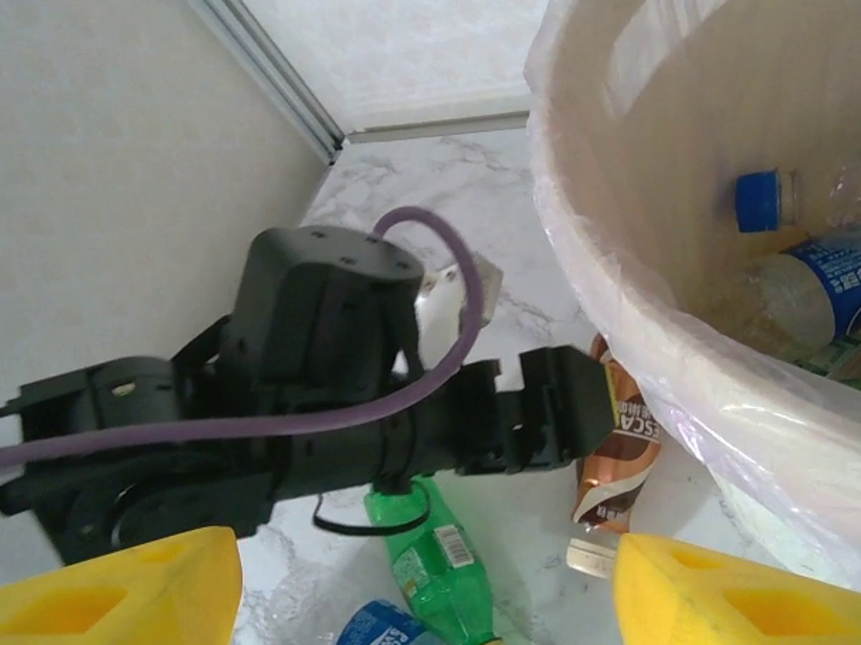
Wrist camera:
Scanning the photo from the right edge inward, does the blue cap at <756, 187> show up later than the green bottle at <439, 570>? Return JSON.
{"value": "no"}

In a left-right mirrored copy of the photo, which side of the green bottle at <439, 570> is the blue cap at <756, 187> on, left or right? Return JSON.
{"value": "left"}

Which of the blue cap at <756, 187> or the green bottle at <439, 570> survives longer if the picture is cropped downward from its top? Return JSON.
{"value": "the green bottle"}

Would panning the wrist camera slightly right bring the bin at <665, 98> nearer the image centre? Return JSON.
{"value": "yes"}

